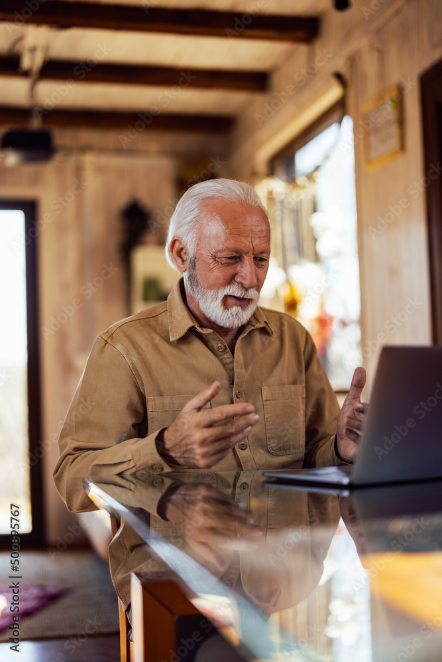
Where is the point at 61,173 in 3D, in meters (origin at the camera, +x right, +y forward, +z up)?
(-1.32, 5.57, 1.30)

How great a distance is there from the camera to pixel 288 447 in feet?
5.87

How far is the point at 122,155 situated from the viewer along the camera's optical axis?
18.5ft

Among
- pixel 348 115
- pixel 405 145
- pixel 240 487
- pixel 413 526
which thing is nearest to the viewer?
pixel 413 526

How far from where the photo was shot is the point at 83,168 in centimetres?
558

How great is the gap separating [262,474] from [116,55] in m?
3.76

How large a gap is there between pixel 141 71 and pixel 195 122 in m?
1.02

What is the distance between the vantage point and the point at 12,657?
8.92ft

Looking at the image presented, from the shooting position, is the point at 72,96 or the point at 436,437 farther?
the point at 72,96

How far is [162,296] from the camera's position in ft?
17.9

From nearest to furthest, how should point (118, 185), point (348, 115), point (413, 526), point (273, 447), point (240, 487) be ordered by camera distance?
point (413, 526) < point (240, 487) < point (273, 447) < point (348, 115) < point (118, 185)

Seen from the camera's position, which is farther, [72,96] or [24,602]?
[72,96]

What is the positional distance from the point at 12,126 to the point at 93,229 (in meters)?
1.00

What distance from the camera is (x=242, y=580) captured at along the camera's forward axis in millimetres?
667

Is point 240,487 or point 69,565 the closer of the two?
point 240,487

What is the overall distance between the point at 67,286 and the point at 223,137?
1.87 meters

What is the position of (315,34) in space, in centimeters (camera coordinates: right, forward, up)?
(54, 387, 170)

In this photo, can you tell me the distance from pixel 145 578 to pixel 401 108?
2620mm

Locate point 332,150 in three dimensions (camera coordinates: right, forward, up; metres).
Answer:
(0.66, 3.96, 1.06)

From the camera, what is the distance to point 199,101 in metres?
5.23

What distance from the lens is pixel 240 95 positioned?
507 cm

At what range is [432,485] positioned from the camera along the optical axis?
1.21 meters

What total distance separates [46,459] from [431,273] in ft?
12.2
